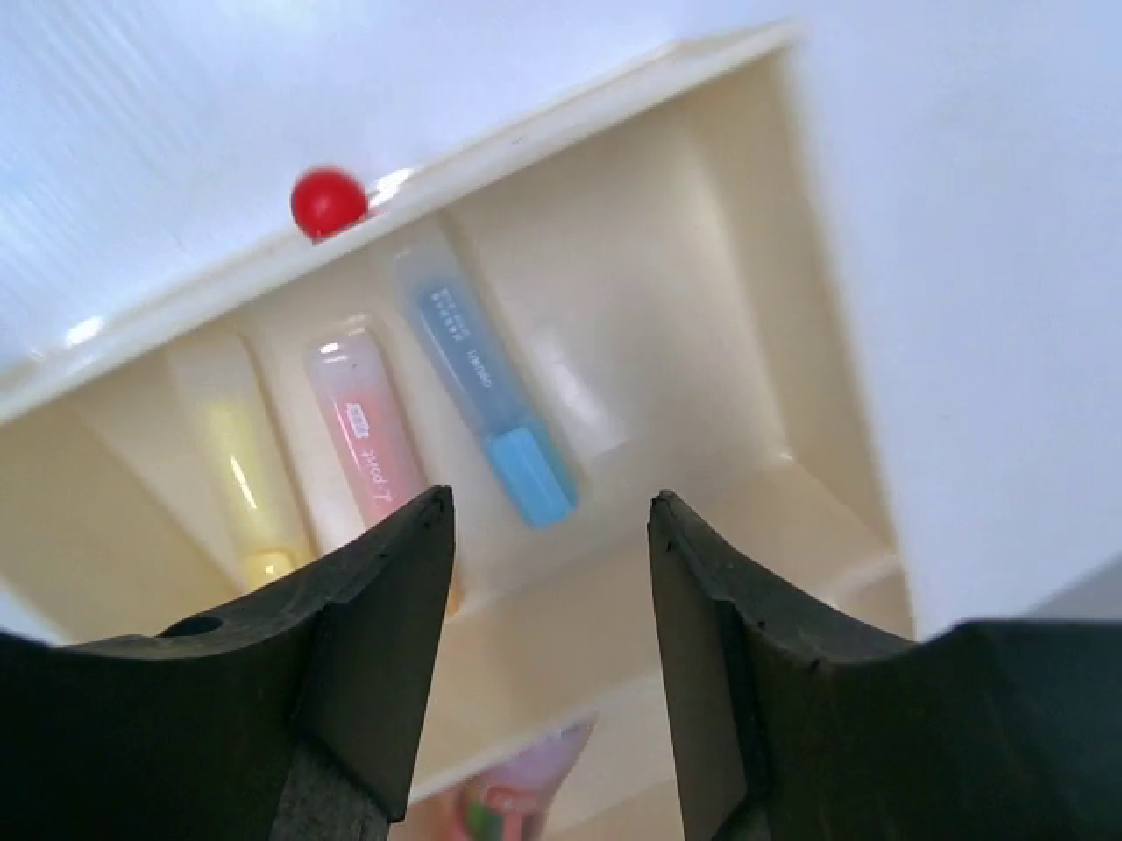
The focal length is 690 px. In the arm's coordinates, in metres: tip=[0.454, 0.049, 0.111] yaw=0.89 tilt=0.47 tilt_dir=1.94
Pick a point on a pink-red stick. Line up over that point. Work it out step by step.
Pink-red stick: at (360, 430)
Where the gripper would land: (495, 353)
Gap right in the picture ≈ -0.048 m
Gap up in the picture ≈ -0.027 m
Picture right, in the arm's axes = (cos(yaw), sin(yaw)) = (cos(0.89), sin(0.89)) = (0.629, 0.777)
Picture up, in the arm's axes = (-sin(yaw), cos(yaw)) = (-0.777, 0.629)
Move = gap right · picture right + gap up · picture up = -0.048 · (0.629, 0.777) + (-0.027) · (-0.777, 0.629) = (-0.009, -0.054) m
New position = tip + move = (0.454, 0.049) + (-0.009, -0.054) = (0.445, -0.005) m
Length of the move = √((-0.009)² + (-0.054)²) = 0.055 m
Lined up before the move (within 0.02 m)? 0.055 ≥ 0.02, so no
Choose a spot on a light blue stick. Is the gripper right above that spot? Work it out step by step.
Light blue stick: at (479, 382)
Where the gripper would land: (495, 353)
Gap right in the picture ≈ -0.006 m
Gap up in the picture ≈ -0.010 m
Picture right, in the arm's axes = (cos(yaw), sin(yaw)) = (cos(0.89), sin(0.89)) = (0.629, 0.777)
Picture up, in the arm's axes = (-sin(yaw), cos(yaw)) = (-0.777, 0.629)
Move = gap right · picture right + gap up · picture up = -0.006 · (0.629, 0.777) + (-0.010) · (-0.777, 0.629) = (0.004, -0.011) m
New position = tip + move = (0.454, 0.049) + (0.004, -0.011) = (0.458, 0.038) m
Length of the move = √(0.004² + (-0.011)²) = 0.012 m
Lined up (within 0.02 m)? 0.012 < 0.02, so yes
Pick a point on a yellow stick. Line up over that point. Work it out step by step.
Yellow stick: at (242, 470)
Where the gripper would land: (495, 353)
Gap right in the picture ≈ -0.085 m
Gap up in the picture ≈ -0.034 m
Picture right, in the arm's axes = (cos(yaw), sin(yaw)) = (cos(0.89), sin(0.89)) = (0.629, 0.777)
Picture up, in the arm's axes = (-sin(yaw), cos(yaw)) = (-0.777, 0.629)
Move = gap right · picture right + gap up · picture up = -0.085 · (0.629, 0.777) + (-0.034) · (-0.777, 0.629) = (-0.027, -0.087) m
New position = tip + move = (0.454, 0.049) + (-0.027, -0.087) = (0.427, -0.038) m
Length of the move = √((-0.027)² + (-0.087)²) = 0.091 m
Lined up before the move (within 0.02 m)? 0.091 ≥ 0.02, so no
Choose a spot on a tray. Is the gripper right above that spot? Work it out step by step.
Tray: at (702, 263)
Where the gripper would land: (495, 353)
Gap right in the picture ≈ 0.074 m
Gap up in the picture ≈ 0.023 m
Picture right, in the arm's axes = (cos(yaw), sin(yaw)) = (cos(0.89), sin(0.89)) = (0.629, 0.777)
Picture up, in the arm's axes = (-sin(yaw), cos(yaw)) = (-0.777, 0.629)
Move = gap right · picture right + gap up · picture up = 0.074 · (0.629, 0.777) + 0.023 · (-0.777, 0.629) = (0.029, 0.072) m
New position = tip + move = (0.454, 0.049) + (0.029, 0.072) = (0.483, 0.121) m
Length of the move = √(0.029² + 0.072²) = 0.078 m
Lined up (within 0.02 m)? 0.078 ≥ 0.02, so no
